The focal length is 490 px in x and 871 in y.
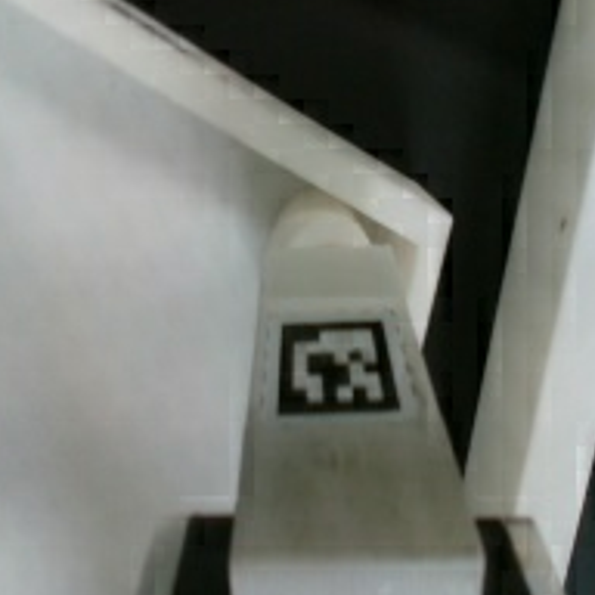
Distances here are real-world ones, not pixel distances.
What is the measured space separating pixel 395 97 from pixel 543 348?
59mm

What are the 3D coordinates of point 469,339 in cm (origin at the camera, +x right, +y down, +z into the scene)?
(5.8, 0.8, 16.3)

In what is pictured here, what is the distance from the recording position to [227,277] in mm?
135

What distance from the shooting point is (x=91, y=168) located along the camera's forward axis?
0.480ft

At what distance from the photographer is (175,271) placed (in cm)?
14.2

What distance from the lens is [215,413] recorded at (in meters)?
0.141

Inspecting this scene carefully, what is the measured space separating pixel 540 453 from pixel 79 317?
136 millimetres

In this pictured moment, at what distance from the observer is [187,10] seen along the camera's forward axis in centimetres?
13.9

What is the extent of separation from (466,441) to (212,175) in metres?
0.100

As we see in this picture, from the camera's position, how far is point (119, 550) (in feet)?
0.480

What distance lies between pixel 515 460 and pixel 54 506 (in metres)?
0.135

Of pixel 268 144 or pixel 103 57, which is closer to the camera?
pixel 268 144

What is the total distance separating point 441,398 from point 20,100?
14.0cm

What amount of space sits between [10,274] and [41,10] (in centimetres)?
4.2

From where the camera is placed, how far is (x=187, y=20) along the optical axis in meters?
0.140

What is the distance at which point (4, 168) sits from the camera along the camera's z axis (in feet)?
0.476

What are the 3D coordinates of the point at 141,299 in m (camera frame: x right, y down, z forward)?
(-0.047, 0.000, 0.149)

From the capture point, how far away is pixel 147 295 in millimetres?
148

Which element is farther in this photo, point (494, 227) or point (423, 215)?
point (494, 227)

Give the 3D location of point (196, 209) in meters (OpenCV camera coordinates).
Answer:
(-0.029, -0.014, 0.142)
